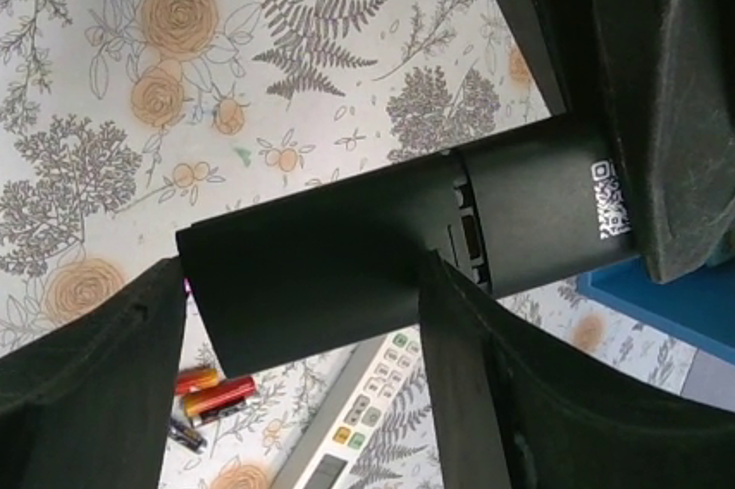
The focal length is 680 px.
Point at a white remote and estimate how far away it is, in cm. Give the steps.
Position in the image: (382, 364)
Edge pixels: (321, 403), (371, 434)
Size in pixels = sqrt((371 - 321)^2 + (434 - 403)^2) = 59 px
Actual size ≈ 3.8 cm
Depth = focal length * actual size / size in pixels = 680 * 3.8 / 59 = 43.8 cm
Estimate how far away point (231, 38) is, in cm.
34.6
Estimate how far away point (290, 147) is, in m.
0.378
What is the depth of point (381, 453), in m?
0.474
